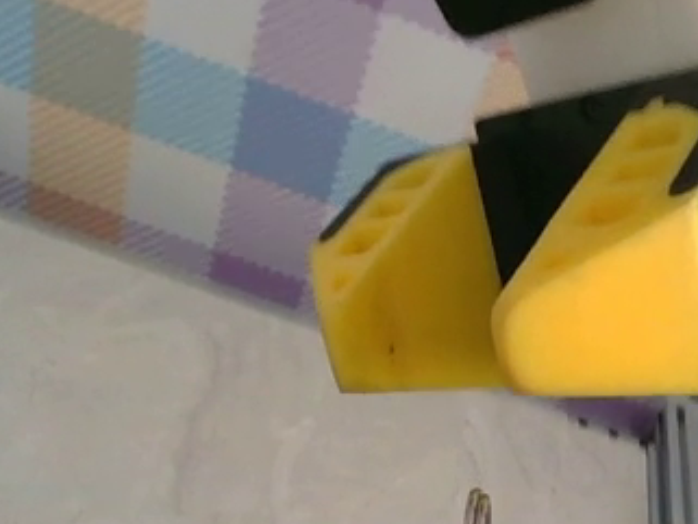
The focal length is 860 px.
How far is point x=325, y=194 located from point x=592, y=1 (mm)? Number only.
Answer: 564
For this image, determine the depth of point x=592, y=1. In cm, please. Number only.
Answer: 18.5
